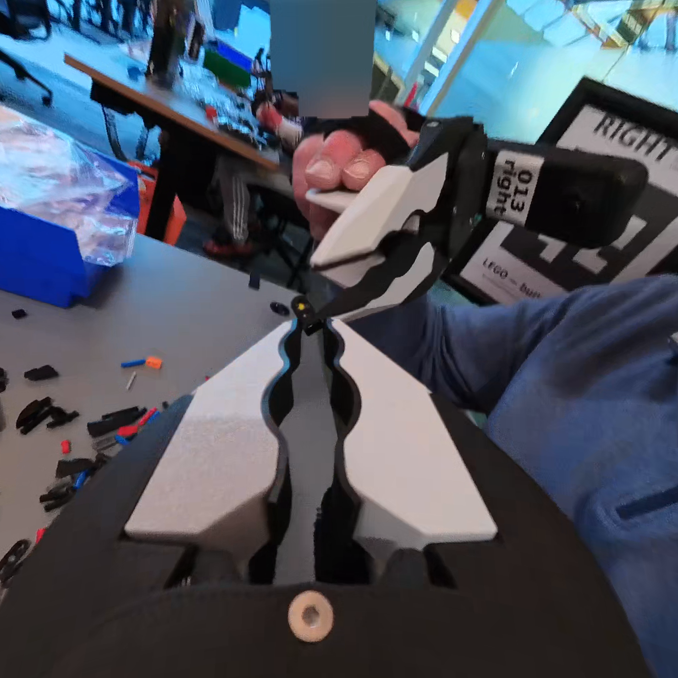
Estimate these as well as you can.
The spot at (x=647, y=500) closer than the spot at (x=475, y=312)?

yes

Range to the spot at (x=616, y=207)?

Roughly 0.204 m from the viewpoint.

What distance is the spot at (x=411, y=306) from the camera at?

0.457 m.

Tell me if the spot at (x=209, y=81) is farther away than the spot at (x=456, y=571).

yes

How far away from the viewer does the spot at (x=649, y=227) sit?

0.504 m from the camera.

